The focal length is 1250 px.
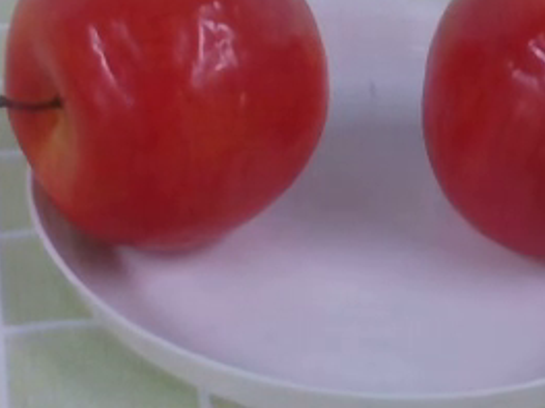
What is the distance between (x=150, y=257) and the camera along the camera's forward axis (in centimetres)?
33.1

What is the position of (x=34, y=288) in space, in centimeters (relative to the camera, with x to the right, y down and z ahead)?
(-6.3, 2.2, 32.7)

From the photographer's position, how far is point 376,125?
38.6 centimetres

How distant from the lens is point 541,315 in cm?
31.9

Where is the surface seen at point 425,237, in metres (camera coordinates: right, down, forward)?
(0.041, 0.009, 0.344)

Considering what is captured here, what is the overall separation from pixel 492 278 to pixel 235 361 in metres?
0.073

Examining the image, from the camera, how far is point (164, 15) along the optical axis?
0.940ft

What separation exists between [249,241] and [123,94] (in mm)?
72

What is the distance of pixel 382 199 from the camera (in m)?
0.357

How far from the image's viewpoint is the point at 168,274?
32.7 centimetres

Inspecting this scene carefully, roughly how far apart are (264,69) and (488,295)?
84mm

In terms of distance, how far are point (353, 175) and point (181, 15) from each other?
0.096 meters

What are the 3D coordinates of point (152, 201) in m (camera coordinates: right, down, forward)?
(-0.028, -0.001, 0.296)

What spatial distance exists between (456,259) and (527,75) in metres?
0.062

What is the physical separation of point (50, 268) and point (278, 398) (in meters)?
0.086

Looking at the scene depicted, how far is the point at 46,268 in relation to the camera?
1.095 ft

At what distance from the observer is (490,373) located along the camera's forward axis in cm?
30.1

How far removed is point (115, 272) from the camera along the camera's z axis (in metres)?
0.324
